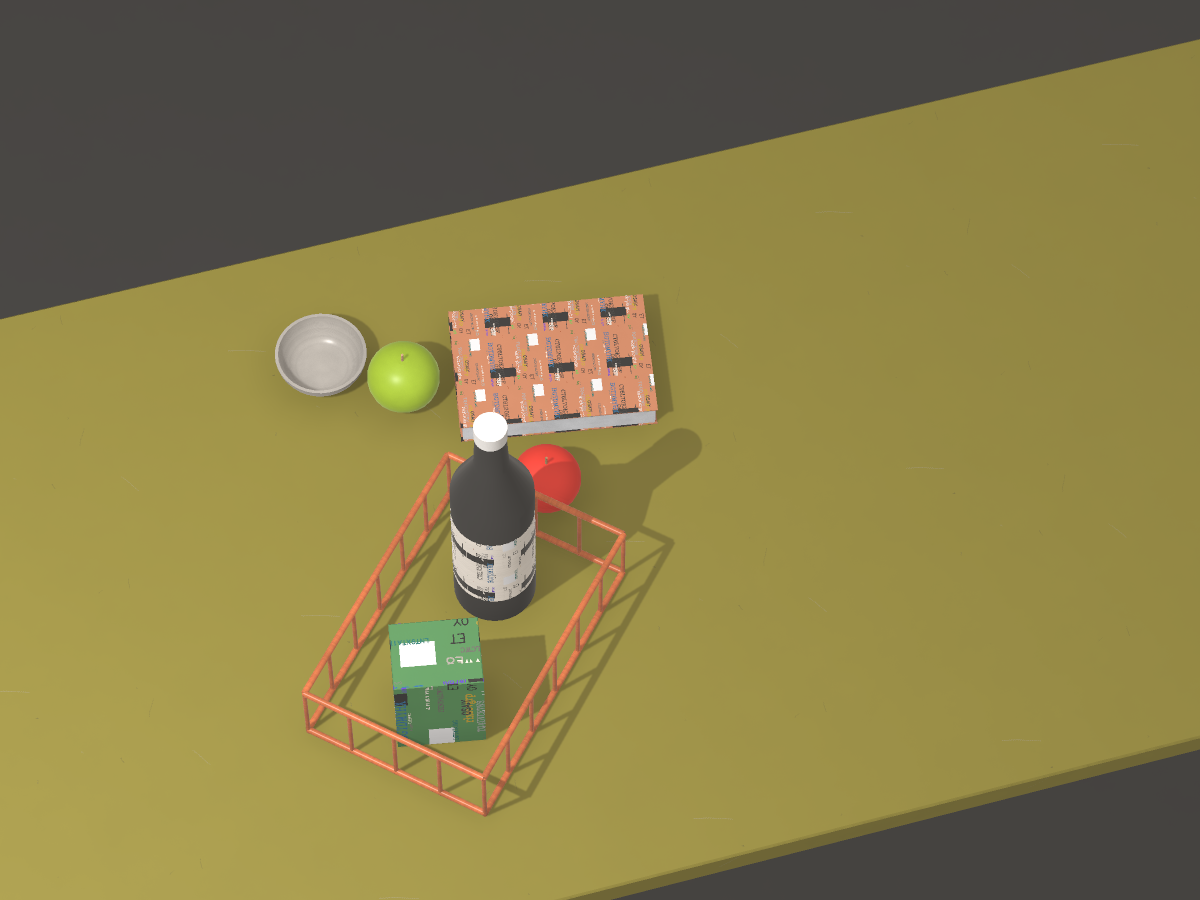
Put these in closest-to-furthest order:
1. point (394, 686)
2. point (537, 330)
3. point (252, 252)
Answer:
point (394, 686) → point (537, 330) → point (252, 252)

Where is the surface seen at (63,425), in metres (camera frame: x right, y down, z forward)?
(-0.506, -0.023, 4.337)

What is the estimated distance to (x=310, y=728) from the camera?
13.714 feet

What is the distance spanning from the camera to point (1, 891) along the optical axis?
4.11m

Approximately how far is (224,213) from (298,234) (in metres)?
0.09

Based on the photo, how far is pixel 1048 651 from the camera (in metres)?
4.23

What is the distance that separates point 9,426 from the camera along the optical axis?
4336 mm

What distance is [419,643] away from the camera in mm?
4095

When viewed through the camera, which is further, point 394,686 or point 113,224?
point 113,224

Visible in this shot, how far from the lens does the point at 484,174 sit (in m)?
5.22

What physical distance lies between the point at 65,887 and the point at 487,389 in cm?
62.1

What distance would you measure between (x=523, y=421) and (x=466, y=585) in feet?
0.64

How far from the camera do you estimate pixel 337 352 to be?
14.345 feet

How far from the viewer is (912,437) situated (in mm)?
4337

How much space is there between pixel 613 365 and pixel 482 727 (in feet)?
1.30

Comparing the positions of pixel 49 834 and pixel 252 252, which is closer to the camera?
pixel 49 834

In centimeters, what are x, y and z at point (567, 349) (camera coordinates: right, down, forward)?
(-3.1, -9.5, 434.9)
